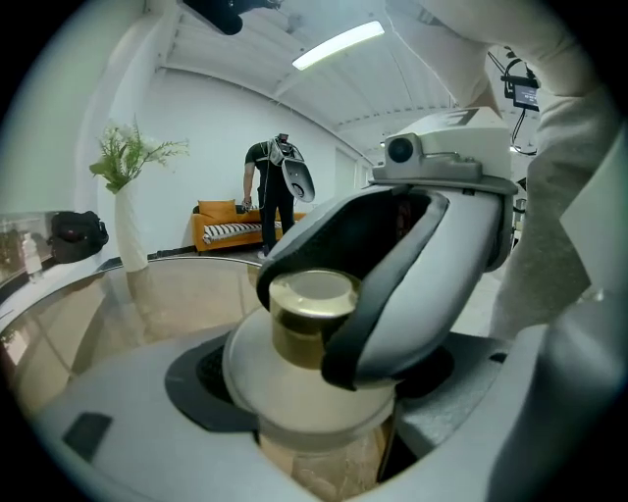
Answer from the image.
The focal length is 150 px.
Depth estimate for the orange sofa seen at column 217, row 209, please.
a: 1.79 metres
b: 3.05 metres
a
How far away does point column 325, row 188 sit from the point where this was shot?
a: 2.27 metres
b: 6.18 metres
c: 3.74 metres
c
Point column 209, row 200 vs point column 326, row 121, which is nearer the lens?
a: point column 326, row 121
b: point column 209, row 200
b
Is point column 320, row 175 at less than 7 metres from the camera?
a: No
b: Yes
b
